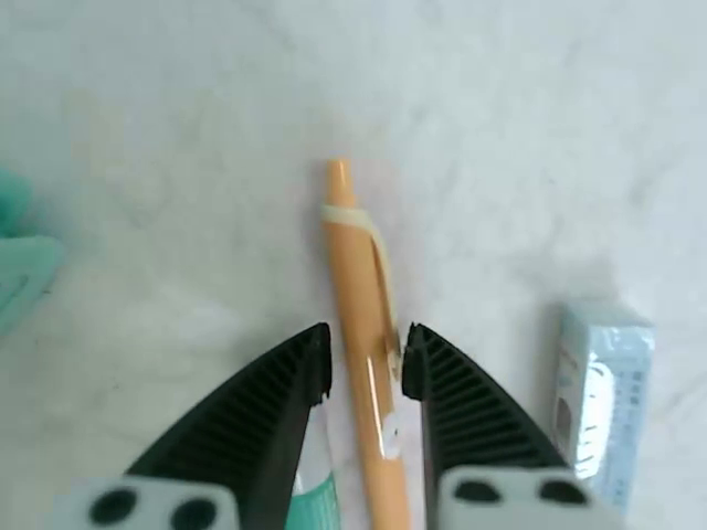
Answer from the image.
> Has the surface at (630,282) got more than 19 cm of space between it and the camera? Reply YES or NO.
NO
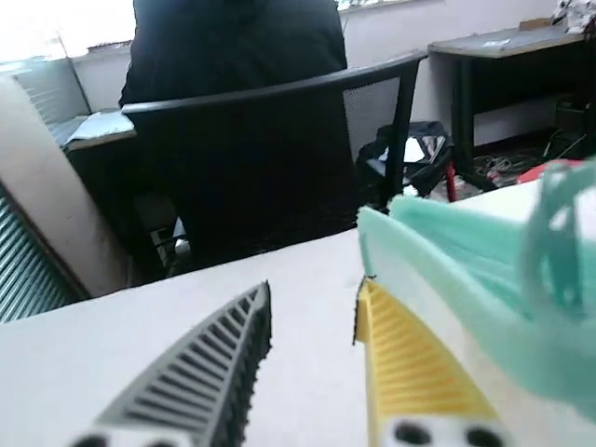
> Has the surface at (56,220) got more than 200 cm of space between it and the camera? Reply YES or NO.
NO
